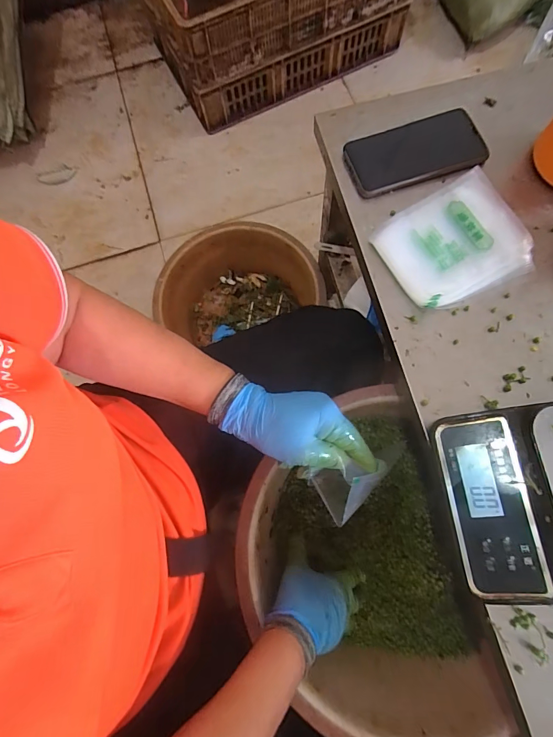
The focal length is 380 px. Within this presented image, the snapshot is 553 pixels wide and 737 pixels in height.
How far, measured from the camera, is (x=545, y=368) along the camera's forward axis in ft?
1.239

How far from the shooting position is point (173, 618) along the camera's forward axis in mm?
339

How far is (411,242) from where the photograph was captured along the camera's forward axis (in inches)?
16.21

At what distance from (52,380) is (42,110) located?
137.5 cm

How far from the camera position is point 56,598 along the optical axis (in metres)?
0.210

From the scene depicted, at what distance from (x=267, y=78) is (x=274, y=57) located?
49mm

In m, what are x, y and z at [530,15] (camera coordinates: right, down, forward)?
(0.738, -1.027, 1.116)

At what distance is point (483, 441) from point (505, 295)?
16.6 cm

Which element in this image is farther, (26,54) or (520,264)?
(26,54)

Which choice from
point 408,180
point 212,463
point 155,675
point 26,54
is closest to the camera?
point 155,675

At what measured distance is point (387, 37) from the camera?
1081 millimetres

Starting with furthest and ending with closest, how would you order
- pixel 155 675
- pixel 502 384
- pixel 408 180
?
pixel 408 180 → pixel 502 384 → pixel 155 675

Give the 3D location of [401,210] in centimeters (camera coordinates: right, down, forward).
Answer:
(13.9, -17.7, 42.8)

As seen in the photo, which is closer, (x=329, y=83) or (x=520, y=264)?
(x=520, y=264)

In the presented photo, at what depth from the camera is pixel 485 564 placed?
12.49 inches

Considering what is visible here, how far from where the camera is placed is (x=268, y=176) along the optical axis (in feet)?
3.374

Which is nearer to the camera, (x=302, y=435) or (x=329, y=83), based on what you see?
(x=302, y=435)

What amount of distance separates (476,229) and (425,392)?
7.52 inches

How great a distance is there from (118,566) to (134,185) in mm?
1055

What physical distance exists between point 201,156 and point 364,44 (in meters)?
0.548

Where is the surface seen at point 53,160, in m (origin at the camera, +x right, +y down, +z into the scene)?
(-0.645, -0.601, 1.109)

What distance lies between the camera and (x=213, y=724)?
307mm

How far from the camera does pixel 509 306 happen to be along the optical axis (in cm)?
39.9
